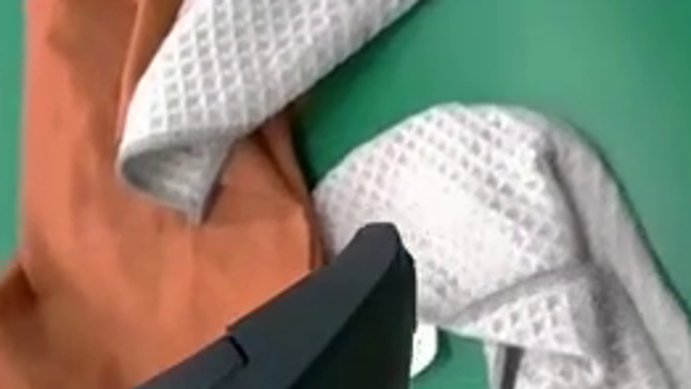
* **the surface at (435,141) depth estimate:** 33.7 centimeters
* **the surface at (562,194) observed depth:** 31.0 centimeters
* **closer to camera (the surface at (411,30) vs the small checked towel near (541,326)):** the small checked towel near (541,326)
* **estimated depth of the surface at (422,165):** 33.9 centimeters
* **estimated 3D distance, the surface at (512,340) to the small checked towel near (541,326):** 1.2 centimeters
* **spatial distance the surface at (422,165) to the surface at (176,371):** 27.2 centimeters
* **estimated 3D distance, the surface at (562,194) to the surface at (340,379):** 24.7 centimeters
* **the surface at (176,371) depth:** 7.2 centimeters
